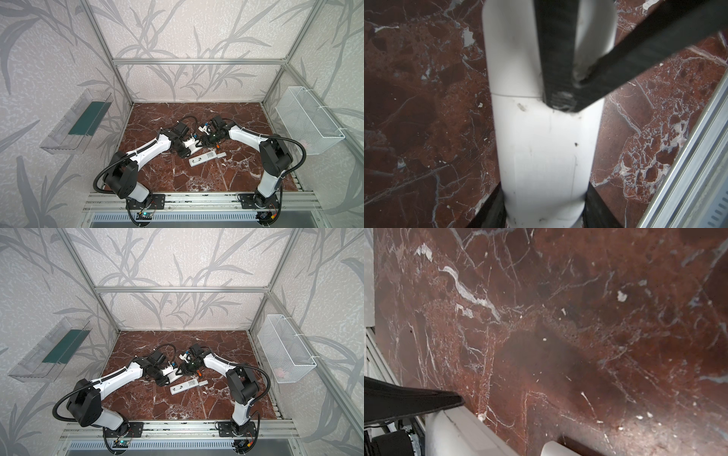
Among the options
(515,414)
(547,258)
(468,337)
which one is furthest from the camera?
(468,337)

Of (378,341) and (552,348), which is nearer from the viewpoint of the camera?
(552,348)

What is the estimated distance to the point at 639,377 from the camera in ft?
0.528

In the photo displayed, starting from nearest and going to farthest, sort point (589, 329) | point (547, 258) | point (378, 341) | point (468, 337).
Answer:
point (589, 329) → point (547, 258) → point (468, 337) → point (378, 341)

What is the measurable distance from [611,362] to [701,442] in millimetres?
61

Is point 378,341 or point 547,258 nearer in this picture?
point 547,258

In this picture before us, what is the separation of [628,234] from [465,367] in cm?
20.4

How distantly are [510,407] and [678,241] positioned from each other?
0.168 meters

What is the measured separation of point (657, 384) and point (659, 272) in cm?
5.4

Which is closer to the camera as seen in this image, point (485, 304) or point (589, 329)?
point (589, 329)

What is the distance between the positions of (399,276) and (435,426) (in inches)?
13.98

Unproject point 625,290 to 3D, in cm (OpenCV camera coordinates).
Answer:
(4.3, -2.5, 16.6)

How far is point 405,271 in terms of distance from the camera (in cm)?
39.2

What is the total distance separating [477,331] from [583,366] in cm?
13.1

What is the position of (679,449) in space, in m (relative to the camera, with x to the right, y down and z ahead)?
(0.070, 0.054, 0.147)

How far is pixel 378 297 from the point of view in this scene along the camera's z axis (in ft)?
1.634

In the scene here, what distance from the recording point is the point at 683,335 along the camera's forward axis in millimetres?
146

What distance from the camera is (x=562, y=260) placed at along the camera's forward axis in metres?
0.196

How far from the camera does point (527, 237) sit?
21.7 cm

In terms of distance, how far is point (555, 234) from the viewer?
19.8cm

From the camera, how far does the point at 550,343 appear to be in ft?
0.677

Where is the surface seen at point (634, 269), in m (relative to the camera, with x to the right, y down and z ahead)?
(0.046, -0.034, 0.162)

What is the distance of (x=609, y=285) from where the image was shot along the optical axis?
172 mm
